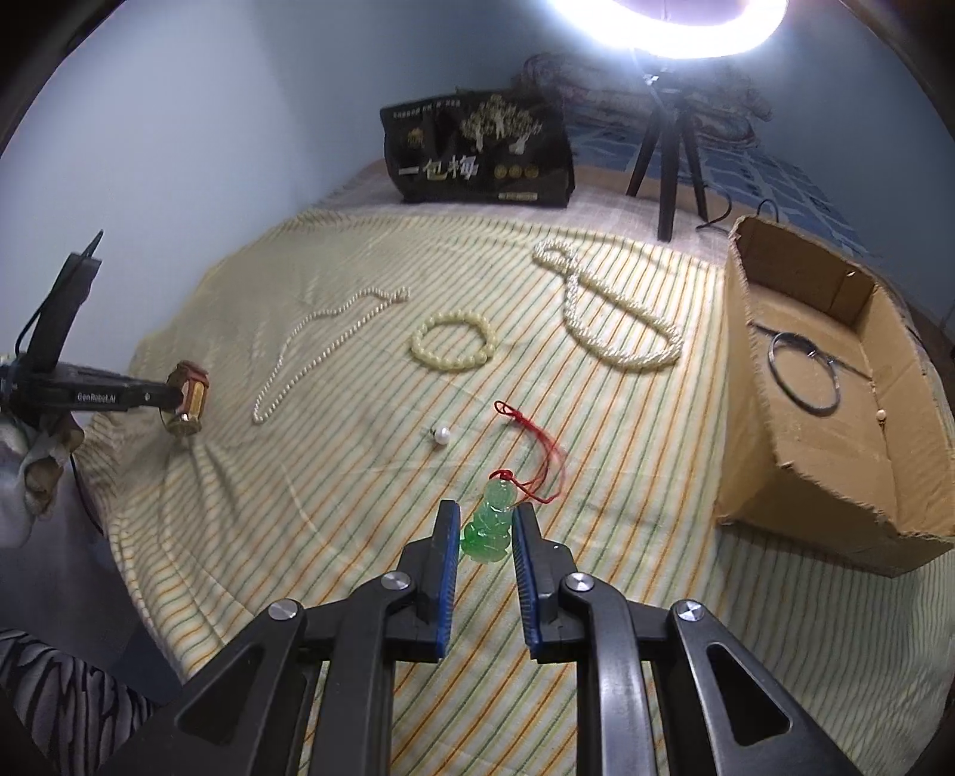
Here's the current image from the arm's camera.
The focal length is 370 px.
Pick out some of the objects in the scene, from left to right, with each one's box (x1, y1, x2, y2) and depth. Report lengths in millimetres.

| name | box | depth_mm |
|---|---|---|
| pearl necklace | [252, 287, 410, 425] | 237 |
| black snack bag | [380, 90, 575, 207] | 343 |
| pearl necklace | [410, 310, 499, 371] | 236 |
| white pearl earring | [431, 426, 452, 446] | 200 |
| pearl necklace | [532, 239, 683, 370] | 303 |

